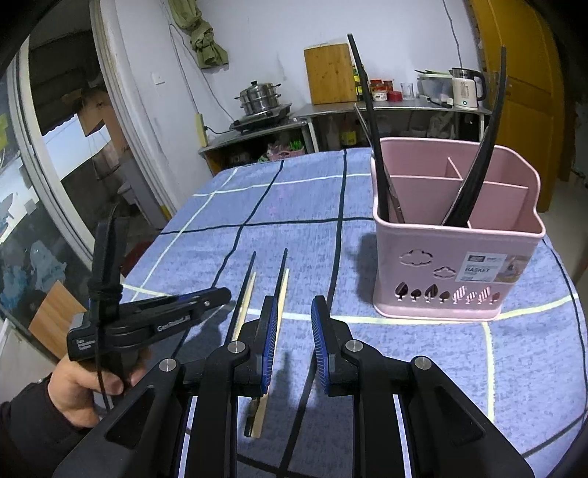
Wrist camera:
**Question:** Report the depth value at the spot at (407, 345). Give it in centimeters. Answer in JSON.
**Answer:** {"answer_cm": 16.9}

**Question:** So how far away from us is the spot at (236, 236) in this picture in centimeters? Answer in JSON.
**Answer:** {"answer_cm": 36.5}

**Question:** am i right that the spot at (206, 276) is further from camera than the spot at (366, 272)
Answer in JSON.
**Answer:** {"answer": true}

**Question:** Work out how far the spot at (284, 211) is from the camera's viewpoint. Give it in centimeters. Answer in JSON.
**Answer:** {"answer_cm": 38.6}

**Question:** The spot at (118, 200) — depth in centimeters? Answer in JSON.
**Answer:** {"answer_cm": 276.2}

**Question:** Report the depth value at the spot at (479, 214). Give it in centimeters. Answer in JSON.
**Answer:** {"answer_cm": 14.0}

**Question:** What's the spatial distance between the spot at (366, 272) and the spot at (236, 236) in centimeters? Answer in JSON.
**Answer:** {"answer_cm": 21.6}

